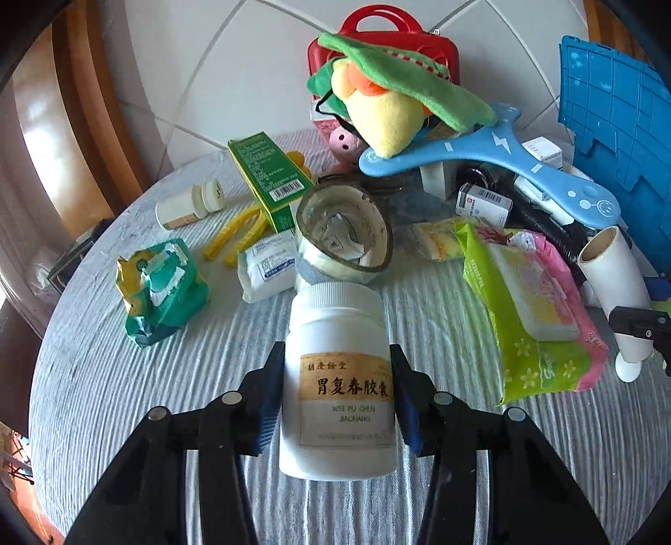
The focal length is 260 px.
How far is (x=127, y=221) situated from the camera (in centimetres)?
41.2

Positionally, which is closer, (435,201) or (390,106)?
(390,106)

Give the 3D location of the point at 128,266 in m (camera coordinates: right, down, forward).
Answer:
(-0.241, -0.021, 0.229)

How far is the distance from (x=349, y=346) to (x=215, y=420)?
5.2 centimetres

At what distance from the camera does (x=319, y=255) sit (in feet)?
0.520

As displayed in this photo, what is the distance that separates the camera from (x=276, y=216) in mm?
226

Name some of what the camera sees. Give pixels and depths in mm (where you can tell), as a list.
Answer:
- roller (617, 284)
- white medicine bottle (339, 335): 92 mm
- grey striped tablecloth (126, 377): 176 mm
- tape roll (343, 230): 227 mm

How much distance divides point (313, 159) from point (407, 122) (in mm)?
245

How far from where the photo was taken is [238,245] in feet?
0.855

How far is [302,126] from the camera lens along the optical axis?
1.889ft

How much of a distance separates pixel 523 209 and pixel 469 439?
0.262 metres

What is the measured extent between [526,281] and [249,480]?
22.5 centimetres

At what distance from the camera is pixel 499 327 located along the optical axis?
12.2cm

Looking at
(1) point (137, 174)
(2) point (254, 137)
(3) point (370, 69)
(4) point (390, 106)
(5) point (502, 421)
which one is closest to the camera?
(5) point (502, 421)

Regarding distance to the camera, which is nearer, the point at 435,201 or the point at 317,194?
the point at 317,194

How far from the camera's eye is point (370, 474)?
6.8 centimetres

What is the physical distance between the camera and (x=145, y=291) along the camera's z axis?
208 millimetres

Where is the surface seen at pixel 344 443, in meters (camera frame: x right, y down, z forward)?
(0.003, 0.051, 0.071)
